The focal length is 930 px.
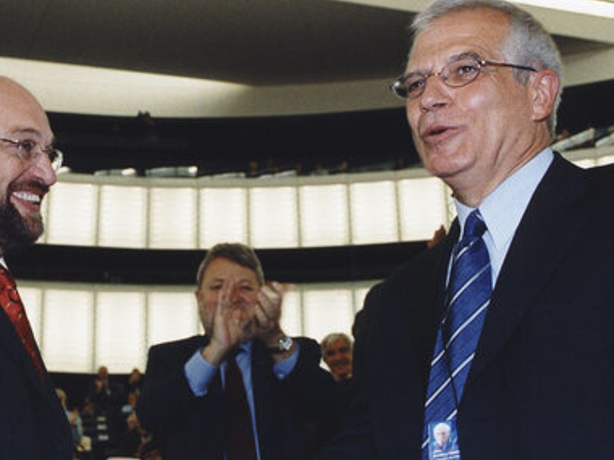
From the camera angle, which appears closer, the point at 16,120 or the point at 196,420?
the point at 16,120

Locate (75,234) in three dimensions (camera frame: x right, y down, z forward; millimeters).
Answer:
(-3819, 71, 15088)

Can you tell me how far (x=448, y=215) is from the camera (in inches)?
598

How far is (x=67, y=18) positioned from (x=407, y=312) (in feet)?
43.1

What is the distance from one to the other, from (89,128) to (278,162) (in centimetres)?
341

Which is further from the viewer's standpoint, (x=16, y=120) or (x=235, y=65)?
(x=235, y=65)

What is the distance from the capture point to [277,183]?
1598cm

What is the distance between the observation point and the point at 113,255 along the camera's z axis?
1527 centimetres

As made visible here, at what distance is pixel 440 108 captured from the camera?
6.13 ft

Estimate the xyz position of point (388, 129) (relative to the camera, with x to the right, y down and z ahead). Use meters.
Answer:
(1.40, -1.74, 16.78)

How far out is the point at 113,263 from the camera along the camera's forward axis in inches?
605

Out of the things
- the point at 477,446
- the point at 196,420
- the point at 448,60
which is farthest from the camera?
the point at 196,420

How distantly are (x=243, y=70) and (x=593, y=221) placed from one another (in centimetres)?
1514

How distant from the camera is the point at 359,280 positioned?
1555 cm

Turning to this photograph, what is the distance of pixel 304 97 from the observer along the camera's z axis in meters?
17.3

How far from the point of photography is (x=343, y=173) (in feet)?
53.1

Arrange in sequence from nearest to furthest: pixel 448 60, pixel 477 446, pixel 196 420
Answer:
pixel 477 446 < pixel 448 60 < pixel 196 420

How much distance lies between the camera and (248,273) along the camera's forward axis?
3.79m

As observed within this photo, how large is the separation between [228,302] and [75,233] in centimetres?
1197

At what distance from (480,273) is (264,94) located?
15870mm

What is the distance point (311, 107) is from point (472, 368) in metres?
15.9

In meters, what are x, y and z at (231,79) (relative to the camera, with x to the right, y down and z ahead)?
(-1.35, -2.65, 16.69)

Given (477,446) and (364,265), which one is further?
(364,265)
